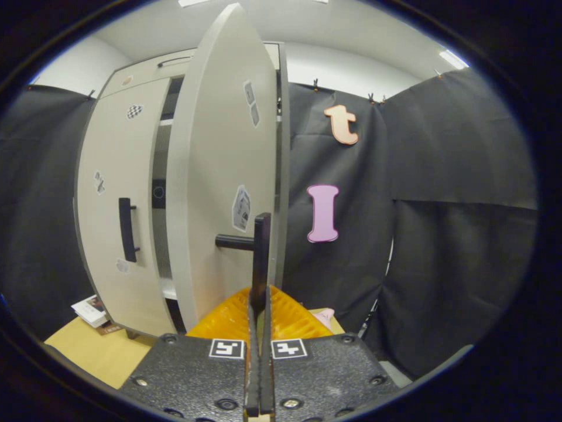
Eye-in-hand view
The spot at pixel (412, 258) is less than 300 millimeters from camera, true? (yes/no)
no
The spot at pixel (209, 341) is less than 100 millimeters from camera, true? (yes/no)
yes
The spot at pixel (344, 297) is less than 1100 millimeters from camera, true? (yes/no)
yes
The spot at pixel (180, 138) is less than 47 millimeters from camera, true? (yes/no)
no
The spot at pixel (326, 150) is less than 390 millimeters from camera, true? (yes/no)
no
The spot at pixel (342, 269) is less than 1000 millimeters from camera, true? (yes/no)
yes
